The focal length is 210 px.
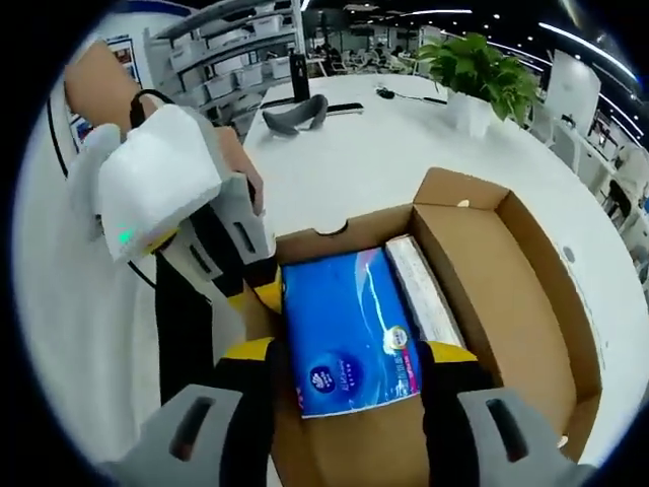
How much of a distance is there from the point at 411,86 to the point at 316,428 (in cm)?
132.4

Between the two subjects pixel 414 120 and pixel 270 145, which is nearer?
pixel 270 145

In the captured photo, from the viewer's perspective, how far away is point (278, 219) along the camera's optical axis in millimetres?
309

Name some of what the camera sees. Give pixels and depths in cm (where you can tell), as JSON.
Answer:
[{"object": "white table", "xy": [406, 141], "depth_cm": 43.9}, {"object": "open cardboard shoe box", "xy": [507, 274], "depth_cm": 15.8}, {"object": "blue soft tissue pack", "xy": [351, 335], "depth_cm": 14.9}, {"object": "white pack", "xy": [426, 284], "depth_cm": 16.2}, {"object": "potted plant", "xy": [482, 66]}]

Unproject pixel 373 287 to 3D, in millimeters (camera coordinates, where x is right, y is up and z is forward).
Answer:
(27, -32, 173)

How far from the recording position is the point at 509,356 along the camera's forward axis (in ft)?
0.337

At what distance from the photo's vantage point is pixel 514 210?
7.92 inches

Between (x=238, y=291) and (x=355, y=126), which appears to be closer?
(x=238, y=291)

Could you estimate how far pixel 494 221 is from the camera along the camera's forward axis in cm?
21.1

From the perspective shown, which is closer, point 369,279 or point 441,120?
point 369,279

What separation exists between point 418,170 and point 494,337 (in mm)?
332

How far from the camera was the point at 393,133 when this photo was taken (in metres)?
0.468

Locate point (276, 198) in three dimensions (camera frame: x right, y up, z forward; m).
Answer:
(-0.108, 0.083, 0.338)

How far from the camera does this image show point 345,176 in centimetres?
36.3

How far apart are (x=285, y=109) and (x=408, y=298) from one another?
78.9 cm

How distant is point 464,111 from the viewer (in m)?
0.431

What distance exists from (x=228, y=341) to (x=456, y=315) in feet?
0.770

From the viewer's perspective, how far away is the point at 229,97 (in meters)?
1.491
